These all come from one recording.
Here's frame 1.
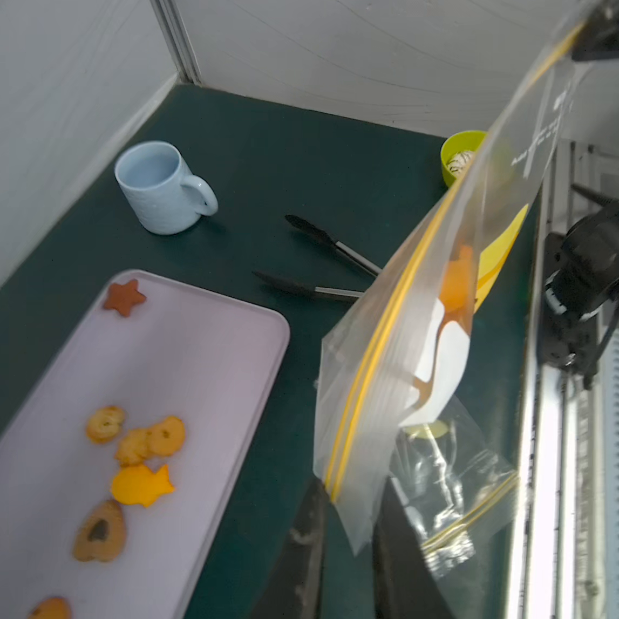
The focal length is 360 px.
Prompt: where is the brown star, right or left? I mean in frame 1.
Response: Left

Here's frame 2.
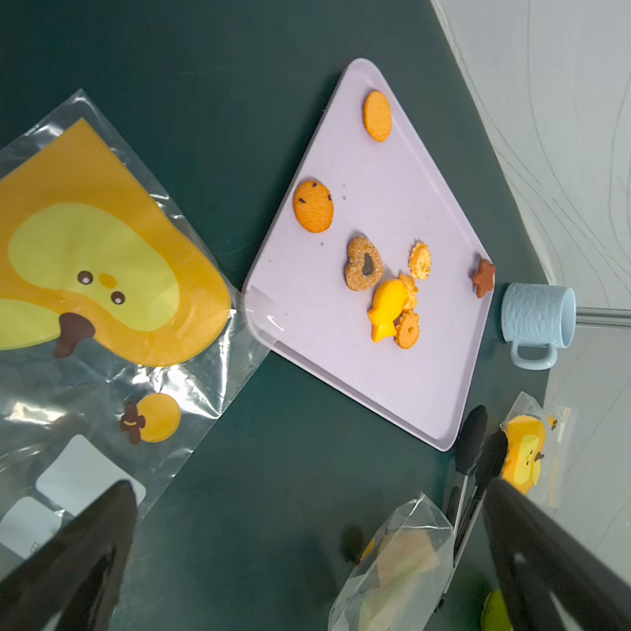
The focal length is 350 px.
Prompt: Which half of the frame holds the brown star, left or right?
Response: Right

